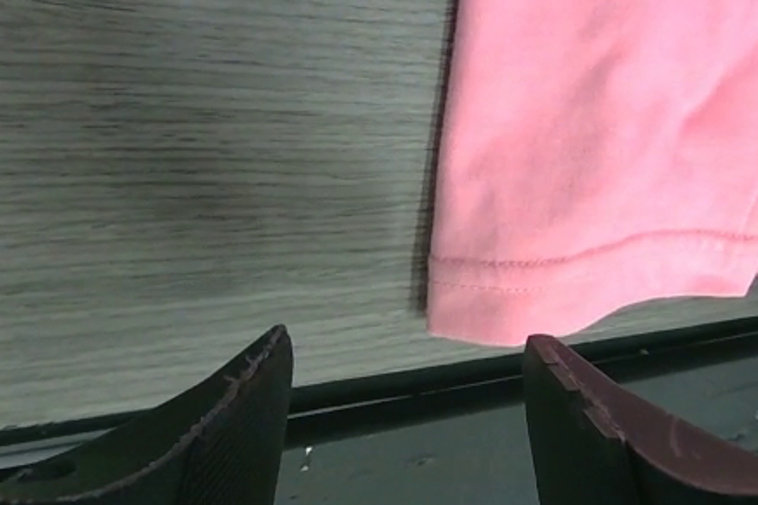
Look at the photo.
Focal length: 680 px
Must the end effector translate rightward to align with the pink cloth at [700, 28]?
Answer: yes
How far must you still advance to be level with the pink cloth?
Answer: 8.3 cm
